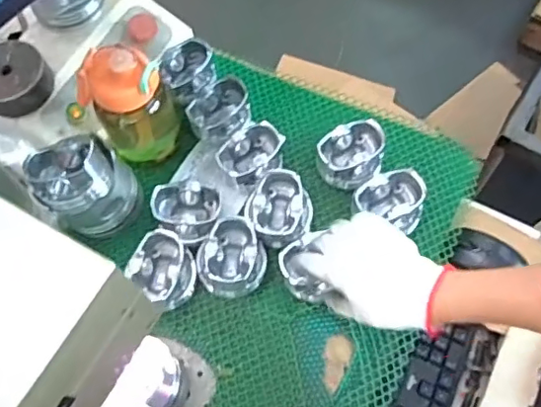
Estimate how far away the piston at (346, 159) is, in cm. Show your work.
Opposite edges: (350, 122), (350, 190)
Actual span ≈ 8.7 cm
Span in the image = 190 - 122 = 68 px
Focal length ≈ 560 px
Distance = focal length × actual span / span in the image = 560 × 8.7 / 68 = 71.6 cm
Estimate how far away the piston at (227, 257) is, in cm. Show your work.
Opposite edges: (231, 216), (231, 298)
Actual span ≈ 9.6 cm
Span in the image = 298 - 216 = 82 px
Distance = focal length × actual span / span in the image = 560 × 9.6 / 82 = 65.6 cm
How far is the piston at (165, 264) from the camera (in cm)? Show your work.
Opposite edges: (139, 243), (192, 295)
Actual span ≈ 8.6 cm
Span in the image = √((192 - 139)² + (295 - 243)²) = 74 px
Distance = focal length × actual span / span in the image = 560 × 8.6 / 74 = 65.1 cm
